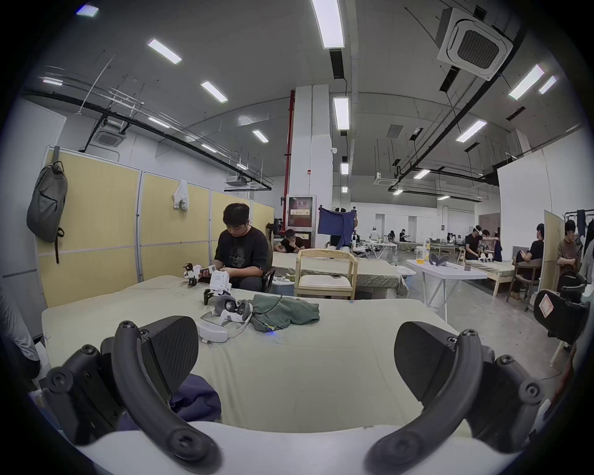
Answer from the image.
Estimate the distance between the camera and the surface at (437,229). Roughly 25.0 feet.
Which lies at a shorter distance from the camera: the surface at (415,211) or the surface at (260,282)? The surface at (260,282).
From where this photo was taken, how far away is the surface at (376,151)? Roughly 25.0 feet.
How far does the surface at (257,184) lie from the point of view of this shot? Roughly 30.5 feet.
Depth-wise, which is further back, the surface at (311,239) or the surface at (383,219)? The surface at (383,219).
